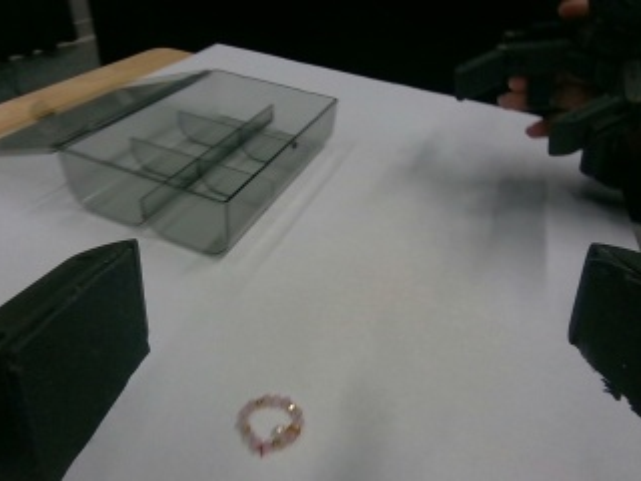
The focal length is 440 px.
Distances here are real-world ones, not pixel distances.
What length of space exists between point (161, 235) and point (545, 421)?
243 millimetres

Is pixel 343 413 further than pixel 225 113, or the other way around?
pixel 225 113

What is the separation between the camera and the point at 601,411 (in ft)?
0.710

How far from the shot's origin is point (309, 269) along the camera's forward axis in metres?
0.274

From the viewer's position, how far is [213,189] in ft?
1.058

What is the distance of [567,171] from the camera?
1.342 feet

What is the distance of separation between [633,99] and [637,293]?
0.227 meters

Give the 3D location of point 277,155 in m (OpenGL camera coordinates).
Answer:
(-0.029, 0.057, -0.290)

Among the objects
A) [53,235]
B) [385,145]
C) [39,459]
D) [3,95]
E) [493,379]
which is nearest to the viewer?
[39,459]

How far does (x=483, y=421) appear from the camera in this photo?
20.6 centimetres

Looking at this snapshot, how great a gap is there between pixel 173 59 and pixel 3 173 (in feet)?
1.082

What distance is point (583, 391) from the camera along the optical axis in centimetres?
22.5

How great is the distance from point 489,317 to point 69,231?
0.268 m

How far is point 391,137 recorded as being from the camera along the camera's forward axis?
431 mm

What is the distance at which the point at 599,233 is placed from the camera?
33.6cm

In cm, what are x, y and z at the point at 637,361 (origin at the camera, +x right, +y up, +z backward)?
(5.3, -2.0, -7.2)

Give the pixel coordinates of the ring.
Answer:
(269,423)

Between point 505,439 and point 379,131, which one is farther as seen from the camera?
point 379,131
